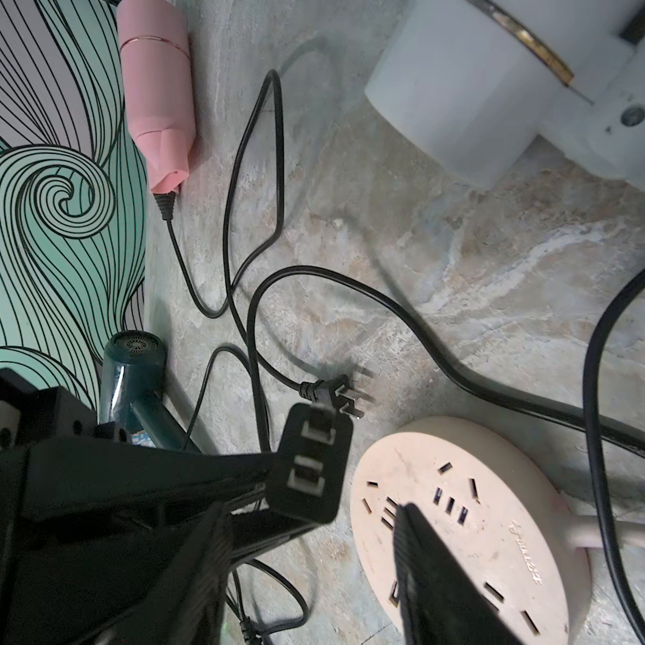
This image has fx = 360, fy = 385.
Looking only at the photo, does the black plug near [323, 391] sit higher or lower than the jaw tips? higher
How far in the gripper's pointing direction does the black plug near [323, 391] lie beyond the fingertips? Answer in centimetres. 12.8
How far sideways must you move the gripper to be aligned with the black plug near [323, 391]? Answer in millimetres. 10 right
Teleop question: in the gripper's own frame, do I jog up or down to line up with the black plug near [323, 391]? down
